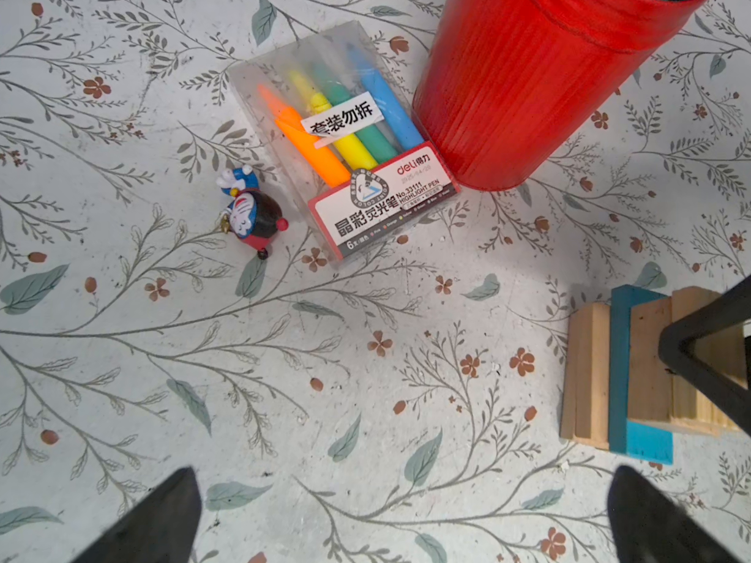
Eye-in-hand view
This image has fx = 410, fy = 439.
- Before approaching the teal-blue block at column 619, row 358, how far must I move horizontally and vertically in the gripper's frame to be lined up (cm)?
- right by 12.7cm; down by 6.9cm
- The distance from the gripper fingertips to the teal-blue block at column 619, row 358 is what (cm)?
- 19.2cm
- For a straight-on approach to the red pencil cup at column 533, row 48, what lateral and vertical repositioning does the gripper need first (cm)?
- right by 6.1cm; up by 8.3cm
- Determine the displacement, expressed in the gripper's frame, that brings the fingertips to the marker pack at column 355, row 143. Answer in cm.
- left by 2.7cm; up by 3.0cm; forward by 20.6cm
